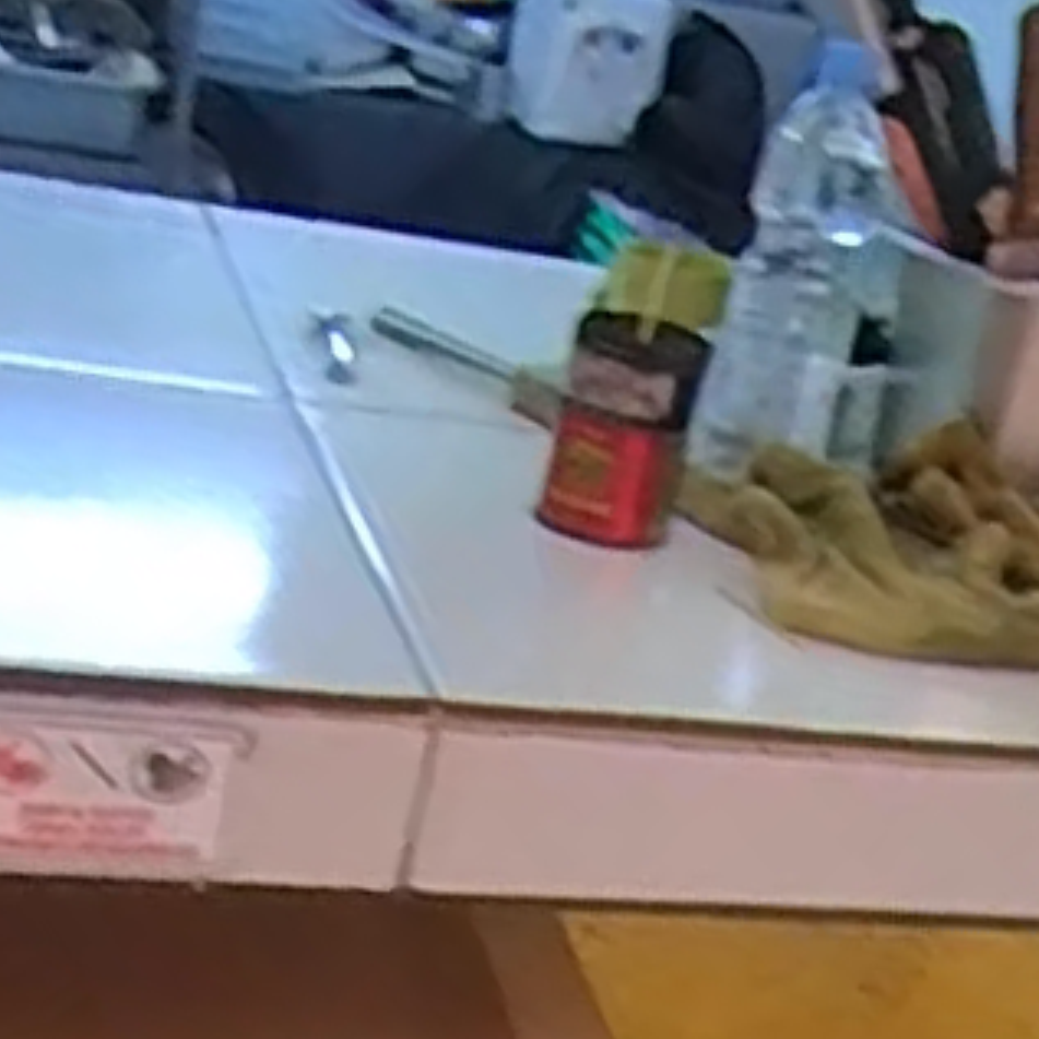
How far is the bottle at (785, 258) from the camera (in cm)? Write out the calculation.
Edges: (851, 43), (739, 470)
Real size ≈ 23.0 cm
Apparent size = √((851 − 739)² + (470 − 43)²) = 441 px
Focal length ≈ 1940 px
Distance = focal length × real size / apparent size = 1940 × 23.0 / 441 = 101.2 cm
